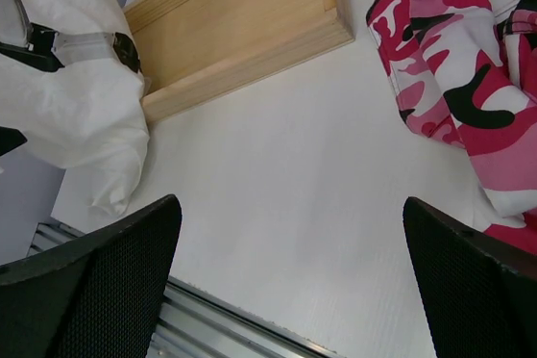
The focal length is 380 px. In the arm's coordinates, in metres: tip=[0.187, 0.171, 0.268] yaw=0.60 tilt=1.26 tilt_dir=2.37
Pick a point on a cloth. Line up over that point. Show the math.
Cloth: at (504, 88)
Going straight down, the gripper lands at: (437, 252)
Error right in the image ~ 0.081 m
Error up in the image ~ 0.097 m
Image right, in the arm's axes = (cos(yaw), sin(yaw)) = (cos(0.60), sin(0.60)) = (0.825, 0.565)
Image up, in the arm's axes = (-sin(yaw), cos(yaw)) = (-0.565, 0.825)
Move = error right * image right + error up * image up = 0.081 * (0.825, 0.565) + 0.097 * (-0.565, 0.825) = (0.012, 0.126) m
Goal = tip + move = (0.187, 0.171) + (0.012, 0.126) = (0.199, 0.297) m
Length of the move = sqrt(0.012**2 + 0.126**2) = 0.127 m
Lined up to begin with (within 0.02 m)? 0.127 >= 0.02, so no
